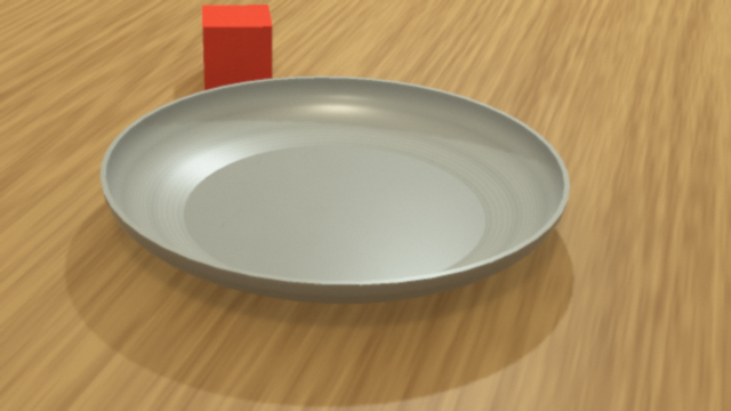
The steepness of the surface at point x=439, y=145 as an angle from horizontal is 23 deg.
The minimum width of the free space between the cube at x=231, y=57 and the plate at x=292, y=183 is 0.038 metres.
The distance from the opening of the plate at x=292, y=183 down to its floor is 0.019 metres.
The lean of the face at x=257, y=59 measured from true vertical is 0 deg.
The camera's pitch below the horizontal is 28 deg.
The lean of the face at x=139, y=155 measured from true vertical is 48 deg.
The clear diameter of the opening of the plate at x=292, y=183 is 0.157 metres.
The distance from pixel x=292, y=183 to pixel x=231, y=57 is 0.099 metres.
